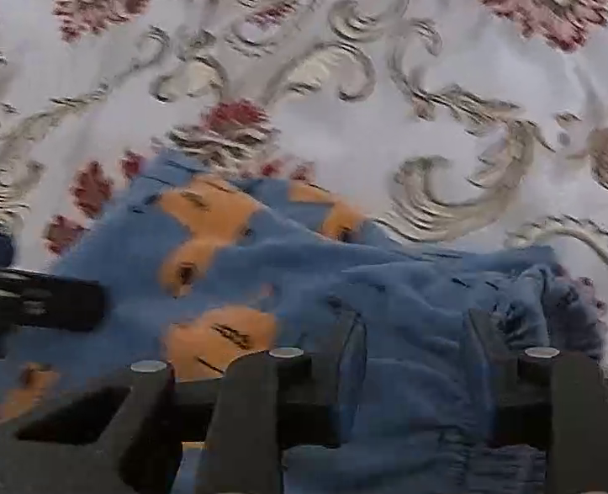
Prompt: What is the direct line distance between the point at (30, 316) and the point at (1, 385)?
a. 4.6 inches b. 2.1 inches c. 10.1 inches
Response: b

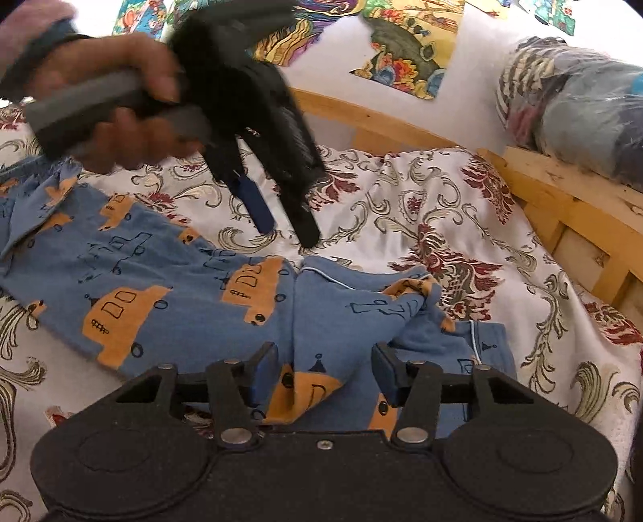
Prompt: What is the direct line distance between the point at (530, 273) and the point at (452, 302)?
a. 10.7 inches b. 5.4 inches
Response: b

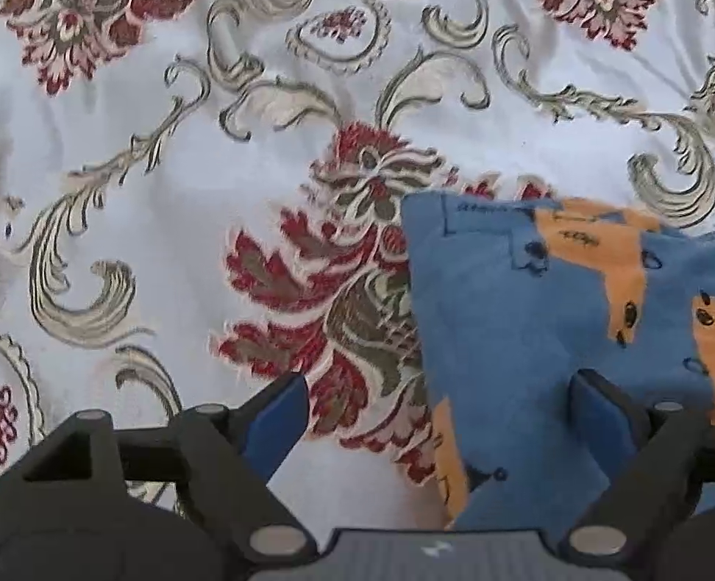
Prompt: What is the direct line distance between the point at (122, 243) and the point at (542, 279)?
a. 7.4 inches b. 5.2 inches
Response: a

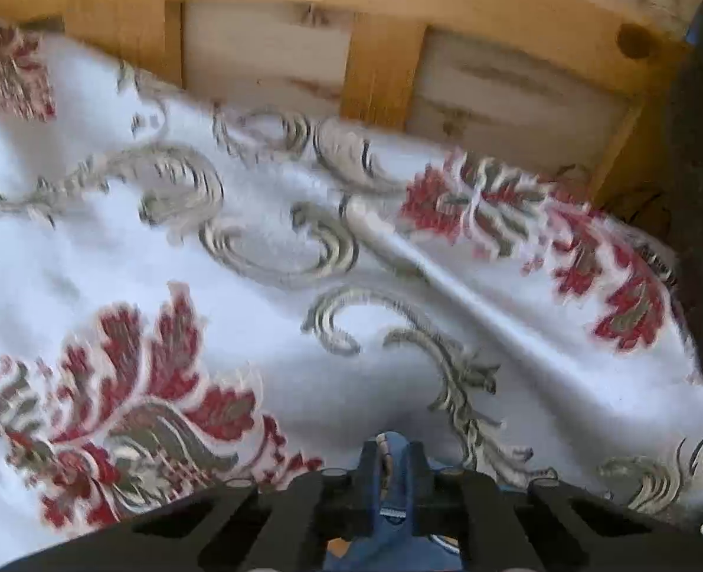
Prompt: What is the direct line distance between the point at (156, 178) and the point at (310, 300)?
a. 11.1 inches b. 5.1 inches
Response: b

